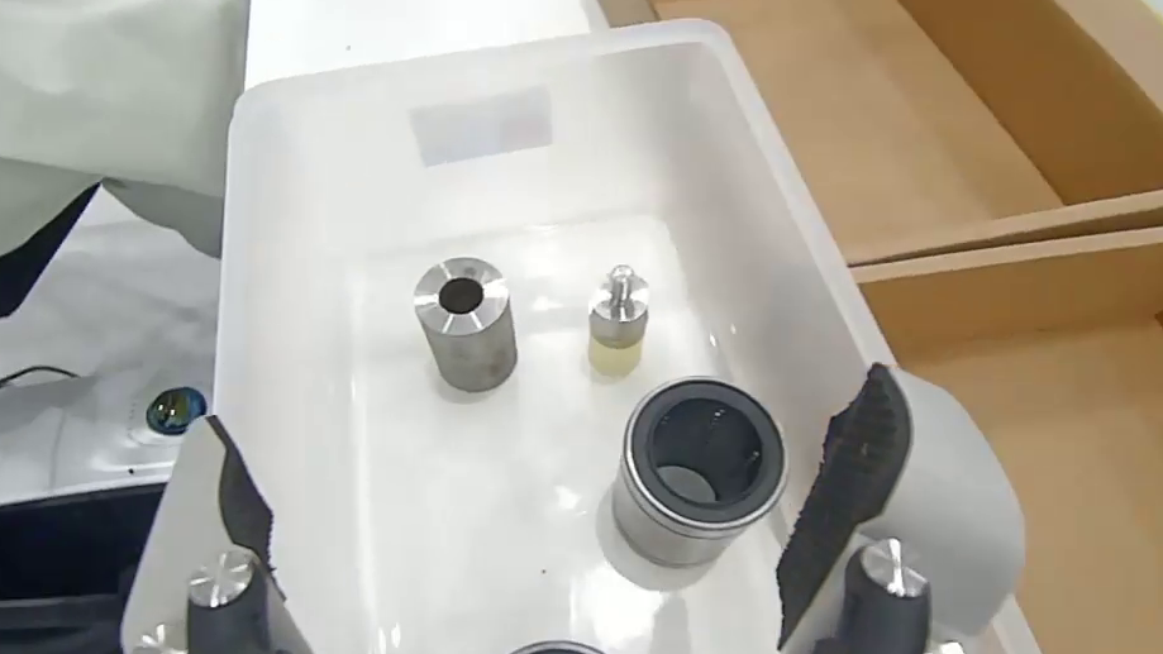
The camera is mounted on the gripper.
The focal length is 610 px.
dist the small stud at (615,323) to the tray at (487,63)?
11.3 centimetres.

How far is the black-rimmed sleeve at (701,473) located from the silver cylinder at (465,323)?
11.3 centimetres.

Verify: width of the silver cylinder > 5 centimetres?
No.

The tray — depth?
23.3 centimetres.

